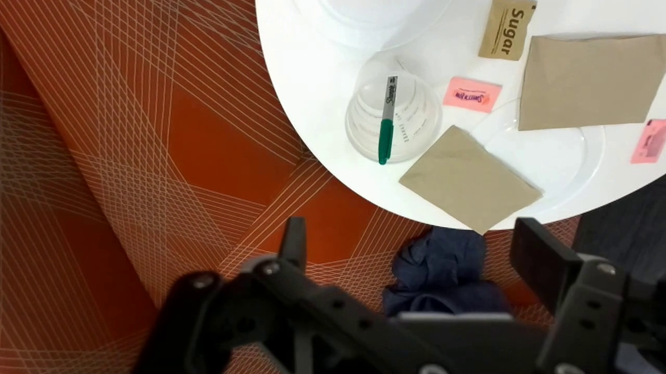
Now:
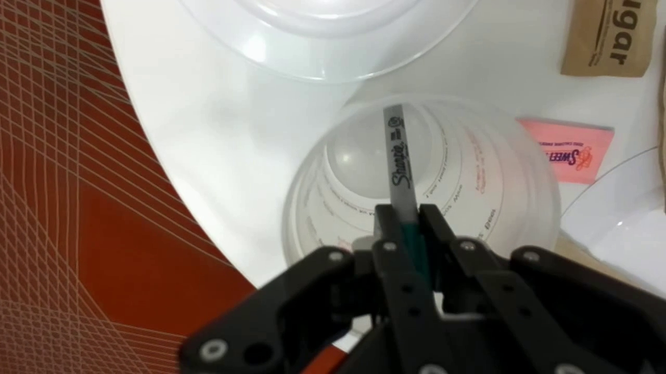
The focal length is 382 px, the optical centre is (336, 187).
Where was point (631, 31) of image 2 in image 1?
[512, 39]
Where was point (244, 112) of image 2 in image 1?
[319, 62]
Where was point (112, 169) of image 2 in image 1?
[198, 77]
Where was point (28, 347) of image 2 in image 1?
[132, 196]
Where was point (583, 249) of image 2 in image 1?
[482, 146]
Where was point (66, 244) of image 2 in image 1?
[163, 128]
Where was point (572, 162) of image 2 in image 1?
[479, 101]
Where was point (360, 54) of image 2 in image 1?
[380, 38]
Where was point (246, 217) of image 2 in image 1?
[313, 115]
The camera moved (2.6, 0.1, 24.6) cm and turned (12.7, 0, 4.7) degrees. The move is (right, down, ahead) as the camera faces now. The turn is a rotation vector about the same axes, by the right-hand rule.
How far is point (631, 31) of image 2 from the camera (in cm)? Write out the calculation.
In image 1: (512, 39)
Lens distortion: small
With the camera's turn undone = (512, 39) rotated by (-12.7, 0, -4.7) degrees = (493, 117)
Parallax in x = 493 - 631 = -138 px
Pixels from centre = 493 - 336 = 157 px
Depth = (focal length · move right - pixels from centre · move ahead) / parallax = (382 · 2.6 - 157 · 24.6) / (-138) = (993.2 - 3862.2) / (-138) = -2869 / (-138) = 20.8 cm
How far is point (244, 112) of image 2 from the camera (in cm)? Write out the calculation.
In image 1: (319, 62)
Lens distortion: small
With the camera's turn undone = (319, 62) rotated by (-12.7, 0, -4.7) degrees = (313, 152)
Parallax in x = 313 - 244 = 69 px
Pixels from centre = 313 - 336 = -23 px
Depth = (focal length · move right - pixels from centre · move ahead) / parallax = (382 · 2.6 - (-23) · 24.6) / 69 = (993.2 - (-565.8)) / 69 = 1559 / 69 = 22.6 cm
